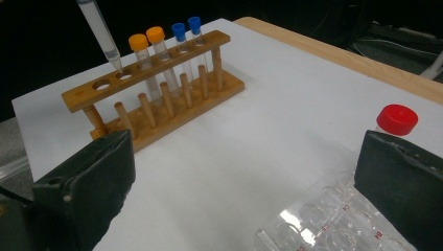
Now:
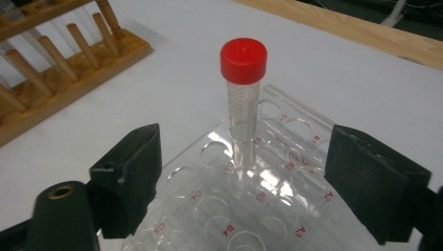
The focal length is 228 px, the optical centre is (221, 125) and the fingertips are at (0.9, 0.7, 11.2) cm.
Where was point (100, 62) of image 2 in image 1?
[208, 94]
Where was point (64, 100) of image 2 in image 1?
[180, 122]
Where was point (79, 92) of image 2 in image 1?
[191, 116]
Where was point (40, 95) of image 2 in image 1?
[163, 116]
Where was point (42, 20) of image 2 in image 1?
[181, 61]
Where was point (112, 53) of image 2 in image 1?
[216, 88]
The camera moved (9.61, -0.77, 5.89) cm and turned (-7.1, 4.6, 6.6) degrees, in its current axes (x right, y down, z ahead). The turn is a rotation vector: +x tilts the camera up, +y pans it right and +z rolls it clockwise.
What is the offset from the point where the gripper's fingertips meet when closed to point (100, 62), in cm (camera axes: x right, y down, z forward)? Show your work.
Match in image 1: (208, 94)
Lens distortion: small
Without the rotation = (208, 94) rotated by (7.1, -4.6, -6.6) degrees = (184, 67)
Parallax in x = 184 - 100 = 84 px
Pixels from centre = 184 - 221 = -37 px
Depth = (focal length · move right - pixels from centre · move ahead) / parallax = (228 · 9.61 - (-37) · 5.89) / 84 = (2191.08 - (-217.93)) / 84 = 2409.01 / 84 = 28.7 cm
Right of the camera = (x - centre x) · depth / focal length = (100 - 221) · 28.7 / 228 = -15.2 cm
Down from the camera = (y - centre y) · depth / focal length = (62 - 125) · 28.7 / 228 = -7.9 cm
From the fingertips = (right, down, depth) - fingertips = (-15.2, -7.9, 28.7) - (0.9, 0.7, 11.2) = (-16.1, -8.6, 17.5) cm
Would closing now pinch that exact spot? no
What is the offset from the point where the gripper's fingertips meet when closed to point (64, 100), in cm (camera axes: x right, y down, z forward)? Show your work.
Match in image 1: (180, 122)
Lens distortion: small
Without the rotation = (180, 122) rotated by (7.1, -4.6, -6.6) degrees = (159, 99)
Parallax in x = 159 - 64 = 95 px
Pixels from centre = 159 - 221 = -62 px
Depth = (focal length · move right - pixels from centre · move ahead) / parallax = (228 · 9.61 - (-62) · 5.89) / 95 = (2191.08 - (-365.18)) / 95 = 2556.26 / 95 = 26.9 cm
Right of the camera ≈ -18.7 cm
Down from the camera ≈ -2.9 cm
From the fingertips = (right, down, depth) - fingertips = (-18.7, -2.9, 26.9) - (0.9, 0.7, 11.2) = (-19.6, -3.6, 15.7) cm
Would closing now pinch that exact spot? no
